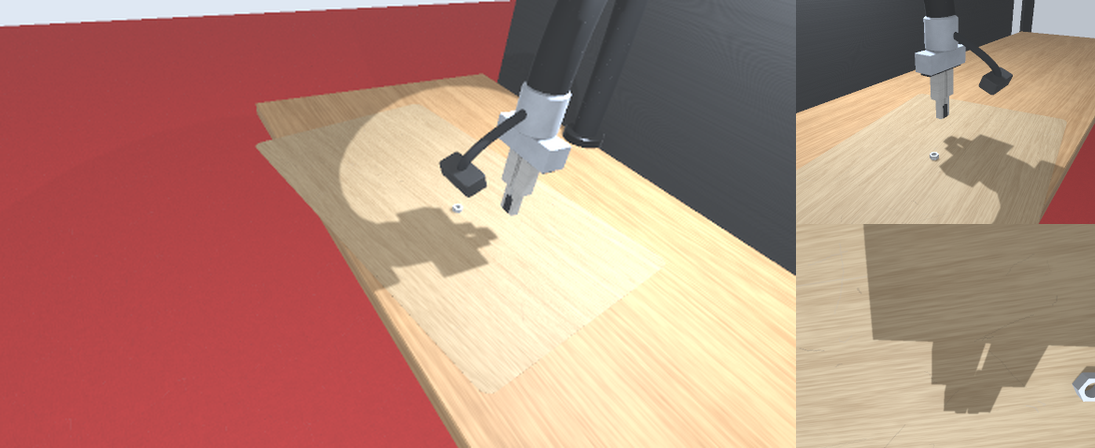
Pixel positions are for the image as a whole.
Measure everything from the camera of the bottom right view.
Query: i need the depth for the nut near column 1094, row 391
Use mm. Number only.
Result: 151
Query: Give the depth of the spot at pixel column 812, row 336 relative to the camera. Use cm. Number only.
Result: 14.6
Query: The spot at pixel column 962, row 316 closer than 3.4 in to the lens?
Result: No
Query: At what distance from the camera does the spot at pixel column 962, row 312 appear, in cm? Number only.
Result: 14.1
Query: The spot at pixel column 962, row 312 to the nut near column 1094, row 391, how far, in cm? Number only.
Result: 9.8
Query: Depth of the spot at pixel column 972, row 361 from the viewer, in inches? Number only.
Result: 5.9
